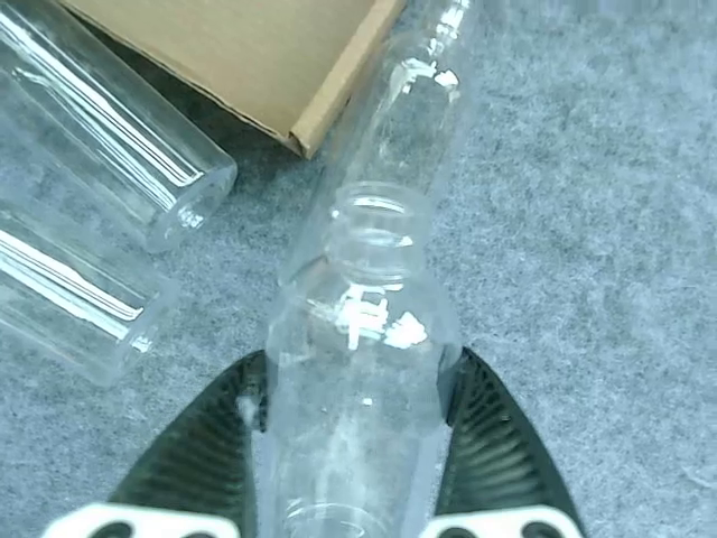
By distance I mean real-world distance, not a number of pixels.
Q1. Estimate the distance that separates the point at (49, 442) and the point at (127, 363). Spell it out.
A1. Four centimetres

Q2. For this image, determine the depth of the point at (171, 297). Spell it out.
A2. Nineteen centimetres

Q3. Less than 38 centimetres from the camera: is that where the point at (525, 55) is? (Y/N)
A3. Y

Q4. how about the point at (127, 363), is it farther than 9 centimetres from the camera
(Y/N)
A4. Y

Q5. how far apart the point at (525, 55) and the point at (649, 455)
Spell it out.
A5. Seventeen centimetres

Q6. How distant is the point at (627, 173) from the point at (171, 297)? Spell it out.
A6. Eighteen centimetres

